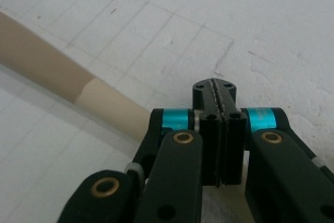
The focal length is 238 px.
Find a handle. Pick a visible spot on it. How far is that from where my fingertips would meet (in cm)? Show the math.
Where the fingertips would meet: pixel (206, 105), depth ≈ 11.2 cm
Handle: pixel (26, 53), depth ≈ 12.3 cm
Forward = object depth − fingertip depth = 12.3 − 11.2 = 1.1 cm
Right of the fingertips ≈ -9.3 cm
Down from the fingertips ≈ -2.6 cm
Straight-line distance = √(forward² + right² + down²) = √(1.1² + (-9.3)² + (-2.6)²) = 9.7 cm
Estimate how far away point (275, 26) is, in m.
0.136
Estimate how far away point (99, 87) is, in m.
0.116
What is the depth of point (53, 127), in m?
0.110
